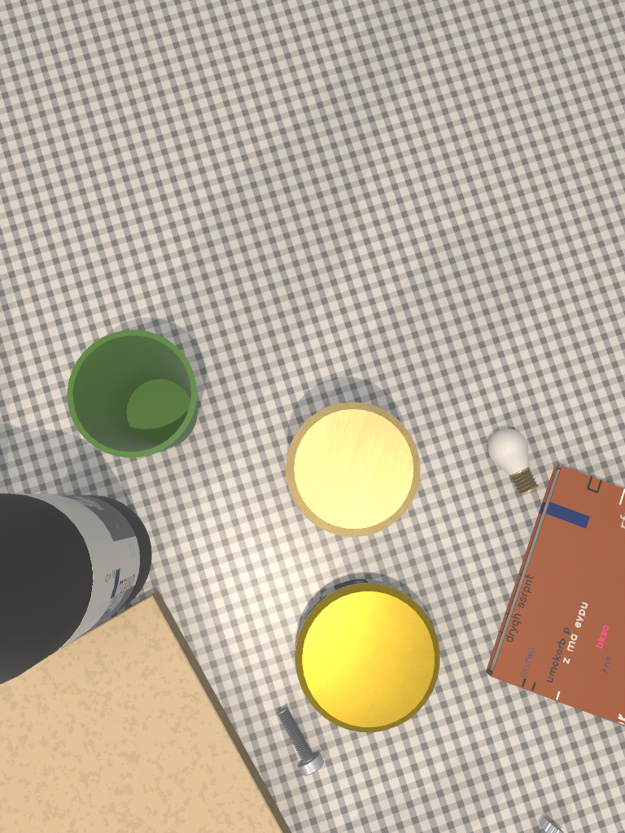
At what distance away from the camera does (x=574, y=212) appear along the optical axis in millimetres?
530

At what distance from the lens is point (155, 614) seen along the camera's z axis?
47.3 cm

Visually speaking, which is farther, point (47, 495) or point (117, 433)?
point (117, 433)

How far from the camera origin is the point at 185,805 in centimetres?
46.2

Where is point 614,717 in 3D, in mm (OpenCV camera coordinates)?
(183, 183, 483)

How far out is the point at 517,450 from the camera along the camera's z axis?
1.603 feet

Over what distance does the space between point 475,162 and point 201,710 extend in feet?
1.276

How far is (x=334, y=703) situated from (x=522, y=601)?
0.131m

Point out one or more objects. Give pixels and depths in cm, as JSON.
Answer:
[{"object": "bolt", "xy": [300, 744], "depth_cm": 48.1}, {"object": "cup", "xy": [133, 394], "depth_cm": 50.6}]

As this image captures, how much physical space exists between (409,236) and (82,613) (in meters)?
0.318

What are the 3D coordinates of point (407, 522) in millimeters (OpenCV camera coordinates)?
(60, 67, 506)

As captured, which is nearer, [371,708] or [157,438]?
[371,708]

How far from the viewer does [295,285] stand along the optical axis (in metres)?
0.520

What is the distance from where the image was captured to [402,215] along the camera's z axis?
52.7cm

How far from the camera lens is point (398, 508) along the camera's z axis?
1.264 ft

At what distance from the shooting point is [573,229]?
52.9 centimetres

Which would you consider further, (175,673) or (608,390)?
(608,390)

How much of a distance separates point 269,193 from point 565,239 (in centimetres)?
19.8
